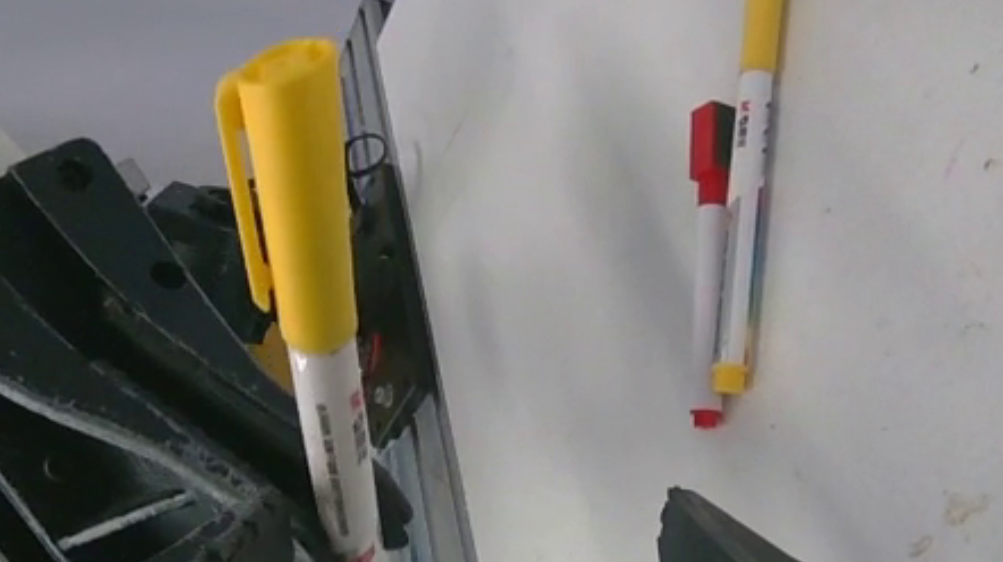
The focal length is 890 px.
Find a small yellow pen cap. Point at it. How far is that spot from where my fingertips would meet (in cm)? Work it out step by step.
Where the fingertips would meet: at (476, 505), depth ≈ 14.9 cm
Small yellow pen cap: at (277, 100), depth ≈ 10.4 cm
Ahead = object depth - fingertip depth = 10.4 - 14.9 = -4.5 cm
Right of the fingertips ≈ -2.3 cm
Down from the fingertips ≈ -5.3 cm
Total distance = √(ahead² + right² + down²) = √((-4.5)² + (-2.3)² + (-5.3)²) = 7.3 cm
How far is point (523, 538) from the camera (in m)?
0.361
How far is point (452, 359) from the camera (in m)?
0.451
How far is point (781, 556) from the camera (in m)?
0.110
